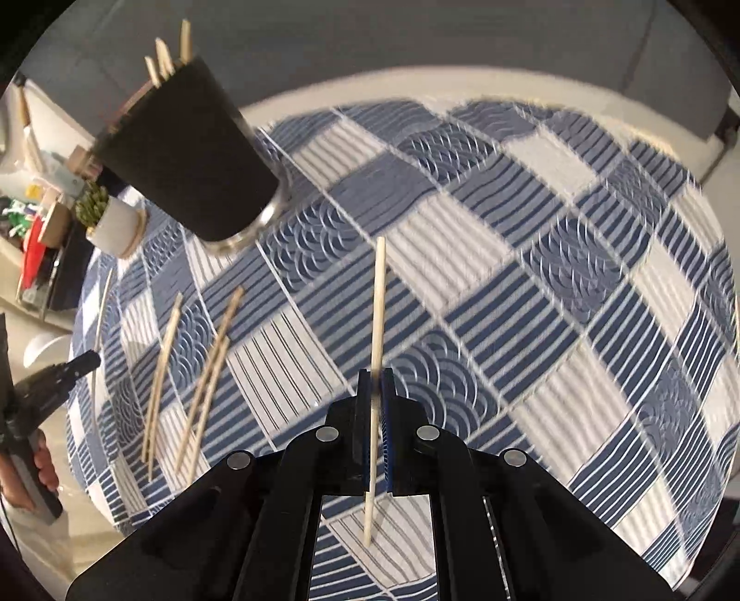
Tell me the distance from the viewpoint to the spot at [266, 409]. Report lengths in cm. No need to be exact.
21 cm

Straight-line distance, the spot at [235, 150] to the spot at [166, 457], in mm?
311 mm

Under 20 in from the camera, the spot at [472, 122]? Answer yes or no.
yes

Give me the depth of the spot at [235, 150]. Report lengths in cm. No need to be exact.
20 cm

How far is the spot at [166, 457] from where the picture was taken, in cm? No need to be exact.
21 cm

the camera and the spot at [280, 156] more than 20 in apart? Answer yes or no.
no

